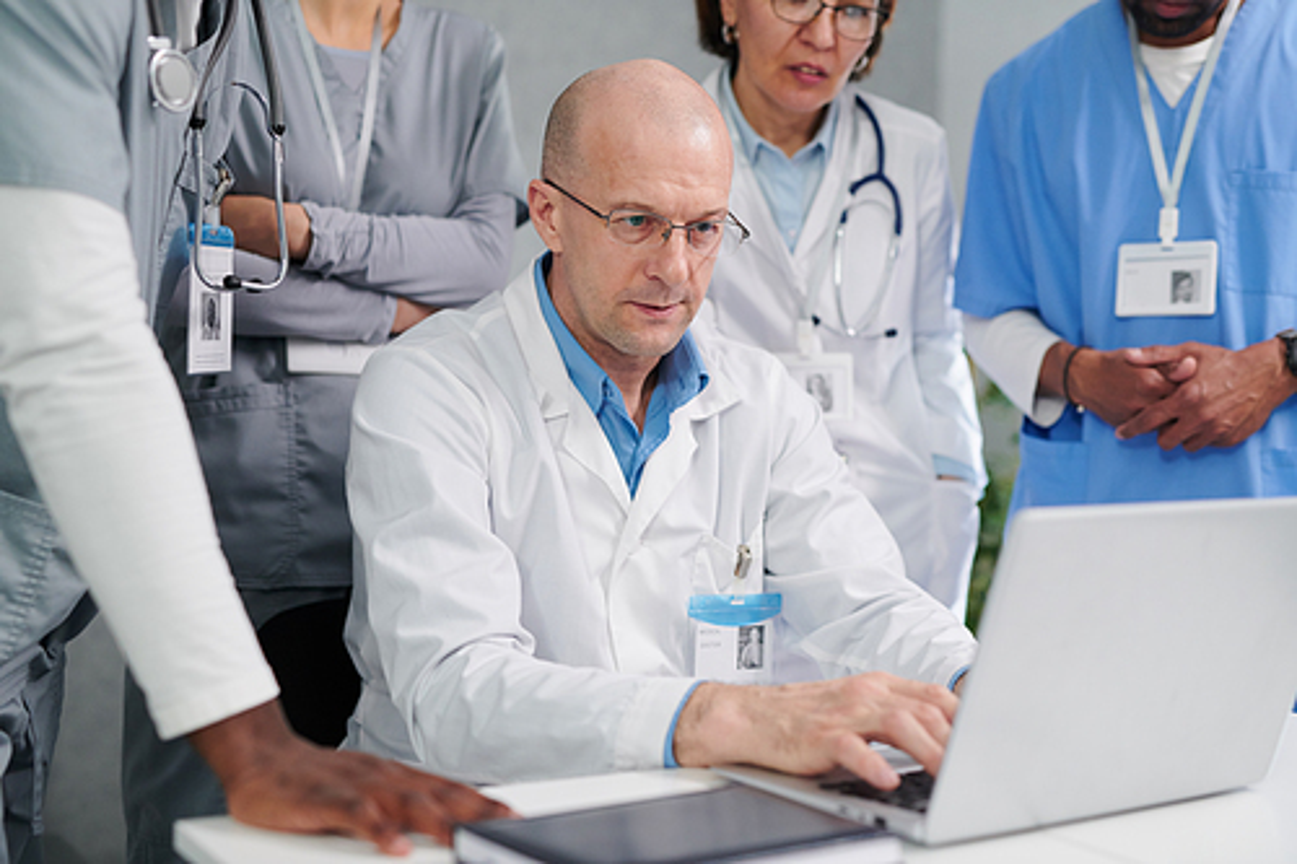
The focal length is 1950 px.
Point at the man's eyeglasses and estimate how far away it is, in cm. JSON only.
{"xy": [662, 227], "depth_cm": 147.5}
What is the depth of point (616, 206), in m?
1.478
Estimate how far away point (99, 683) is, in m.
2.167
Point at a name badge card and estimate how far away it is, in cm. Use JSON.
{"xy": [211, 304], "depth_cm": 151.7}
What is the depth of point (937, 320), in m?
1.979
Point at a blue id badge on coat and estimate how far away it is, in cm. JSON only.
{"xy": [735, 636], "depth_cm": 146.0}
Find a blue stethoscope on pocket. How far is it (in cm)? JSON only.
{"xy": [841, 234], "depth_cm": 193.5}
